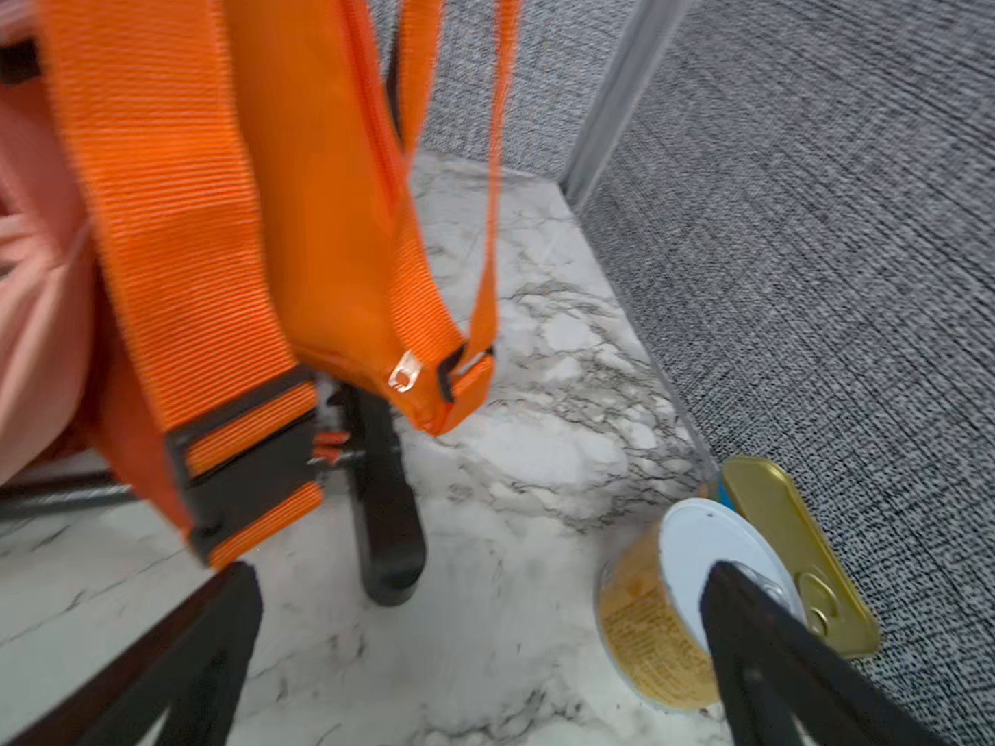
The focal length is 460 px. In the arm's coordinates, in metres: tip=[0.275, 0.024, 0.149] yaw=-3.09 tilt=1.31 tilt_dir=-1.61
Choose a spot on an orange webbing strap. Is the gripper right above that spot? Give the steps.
Orange webbing strap: at (133, 40)
Spot straight below the gripper: (376, 727)
Offset right in the image ≈ -0.094 m
Offset up in the image ≈ 0.071 m
Image right, in the arm's axes = (cos(yaw), sin(yaw)) = (cos(-3.09), sin(-3.09)) = (-0.999, -0.052)
Image up, in the arm's axes = (-sin(yaw), cos(yaw)) = (0.052, -0.999)
Move = offset right × image right + offset up × image up = -0.094 × (-0.999, -0.052) + 0.071 × (0.052, -0.999) = (0.098, -0.066) m
Target = tip + move = (0.275, 0.024) + (0.098, -0.066) = (0.373, -0.042) m
Distance to move = √(0.098² + (-0.066)²) = 0.118 m
Lined up (within 0.02 m)? 0.118 ≥ 0.02, so no
